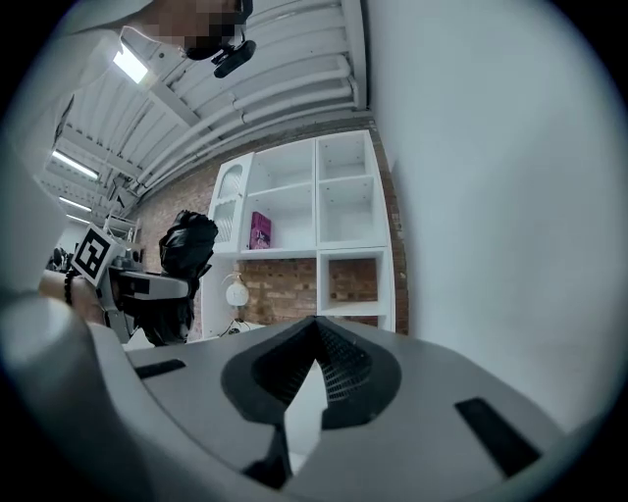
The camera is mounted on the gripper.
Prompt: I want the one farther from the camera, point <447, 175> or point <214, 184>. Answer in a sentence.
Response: Point <214, 184> sits farther back.

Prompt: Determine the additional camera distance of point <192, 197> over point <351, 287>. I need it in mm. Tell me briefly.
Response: 556 millimeters.

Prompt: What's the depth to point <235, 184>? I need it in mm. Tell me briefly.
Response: Somewhere near 821 millimeters.

